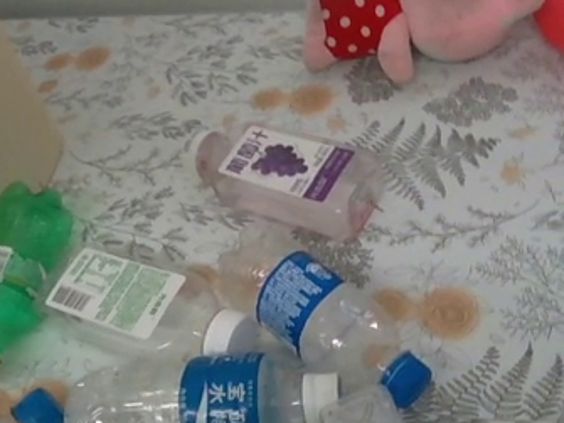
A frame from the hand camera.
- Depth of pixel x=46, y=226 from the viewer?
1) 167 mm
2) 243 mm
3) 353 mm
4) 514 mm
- 4)
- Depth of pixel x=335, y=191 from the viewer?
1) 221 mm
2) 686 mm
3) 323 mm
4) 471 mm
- 4)
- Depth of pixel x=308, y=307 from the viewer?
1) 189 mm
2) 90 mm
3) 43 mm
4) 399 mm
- 4)
